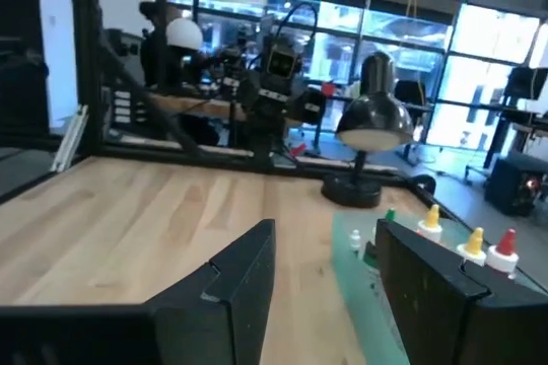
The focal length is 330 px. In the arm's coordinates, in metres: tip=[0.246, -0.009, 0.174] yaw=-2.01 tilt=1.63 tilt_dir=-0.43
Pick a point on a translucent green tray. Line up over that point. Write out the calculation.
Translucent green tray: at (358, 282)
Spot straight below the gripper: below the image
Gap right in the image ≈ 0.063 m
Gap up in the image ≈ 0.200 m
Image right, in the arm's axes = (cos(yaw), sin(yaw)) = (cos(-2.01), sin(-2.01)) = (-0.425, -0.905)
Image up, in the arm's axes = (-sin(yaw), cos(yaw)) = (0.905, -0.425)
Move = gap right × image right + gap up × image up = 0.063 × (-0.425, -0.905) + 0.200 × (0.905, -0.425) = (0.154, -0.142) m
Goal = tip + move = (0.246, -0.009) + (0.154, -0.142) = (0.400, -0.151) m
Distance to move = √(0.154² + (-0.142)²) = 0.209 m
Already lined up (within 0.02 m)? 0.209 ≥ 0.02, so no
